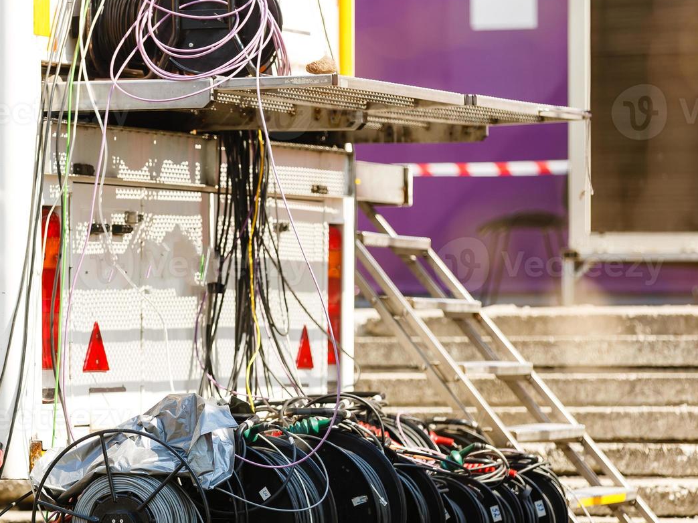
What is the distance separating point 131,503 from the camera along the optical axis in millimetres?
11339

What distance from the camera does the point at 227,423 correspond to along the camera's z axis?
38.8 ft

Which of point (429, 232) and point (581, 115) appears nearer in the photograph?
point (581, 115)

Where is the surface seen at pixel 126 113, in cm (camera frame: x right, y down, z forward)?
(-98, -66, 1313)

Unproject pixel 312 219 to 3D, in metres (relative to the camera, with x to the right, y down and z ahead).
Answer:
(-0.19, -0.22, 15.25)

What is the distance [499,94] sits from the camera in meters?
22.3

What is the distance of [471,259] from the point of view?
22.4 metres

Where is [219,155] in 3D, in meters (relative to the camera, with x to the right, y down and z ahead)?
(-0.62, -0.51, 14.13)

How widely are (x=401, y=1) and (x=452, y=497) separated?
950 centimetres

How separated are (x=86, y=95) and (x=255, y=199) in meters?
1.96

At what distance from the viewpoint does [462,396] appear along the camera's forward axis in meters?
16.8

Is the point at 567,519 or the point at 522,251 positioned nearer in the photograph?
the point at 567,519

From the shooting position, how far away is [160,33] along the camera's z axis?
42.0 ft

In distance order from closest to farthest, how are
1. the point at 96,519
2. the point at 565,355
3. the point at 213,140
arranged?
the point at 96,519, the point at 213,140, the point at 565,355

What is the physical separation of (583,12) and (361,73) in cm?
225

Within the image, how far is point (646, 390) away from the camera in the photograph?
61.7ft

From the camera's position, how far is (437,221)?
2263 cm

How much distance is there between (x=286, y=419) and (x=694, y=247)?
9.01 metres

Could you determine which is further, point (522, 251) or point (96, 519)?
point (522, 251)

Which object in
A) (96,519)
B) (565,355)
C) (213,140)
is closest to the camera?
(96,519)

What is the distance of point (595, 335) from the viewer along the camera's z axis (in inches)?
761

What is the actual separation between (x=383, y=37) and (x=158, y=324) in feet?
31.7

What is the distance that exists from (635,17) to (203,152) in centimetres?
826
